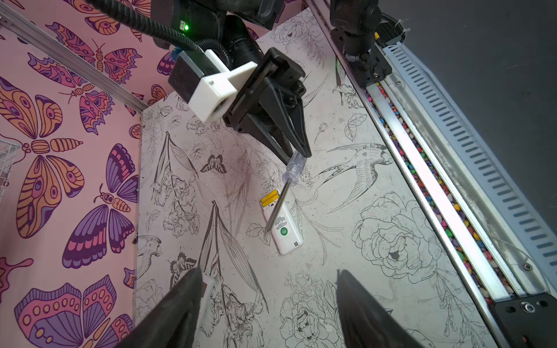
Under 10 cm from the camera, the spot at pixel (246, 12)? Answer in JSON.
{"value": false}
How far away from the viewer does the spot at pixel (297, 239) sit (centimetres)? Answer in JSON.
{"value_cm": 39.7}
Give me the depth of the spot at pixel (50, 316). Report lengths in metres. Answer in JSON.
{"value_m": 0.406}
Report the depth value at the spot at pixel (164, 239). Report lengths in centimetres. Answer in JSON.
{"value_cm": 55.1}
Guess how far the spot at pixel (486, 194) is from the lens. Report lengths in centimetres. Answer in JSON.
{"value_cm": 31.9}
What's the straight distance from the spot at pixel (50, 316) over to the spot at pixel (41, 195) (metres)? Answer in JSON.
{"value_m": 0.249}
